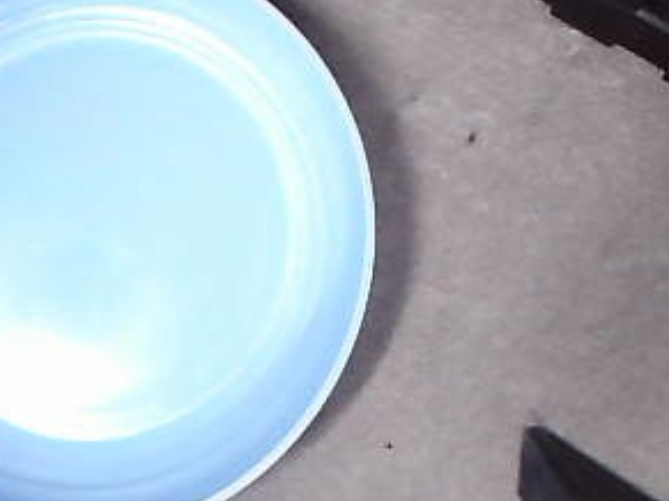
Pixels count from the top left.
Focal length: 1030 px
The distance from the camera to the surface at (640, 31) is 13.5 in.
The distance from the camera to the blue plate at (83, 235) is 14.0 in.
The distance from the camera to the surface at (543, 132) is 14.1 in.
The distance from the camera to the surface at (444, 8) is 14.3 in.
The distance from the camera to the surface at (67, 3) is 13.8 in.
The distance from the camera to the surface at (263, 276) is 13.8 in.
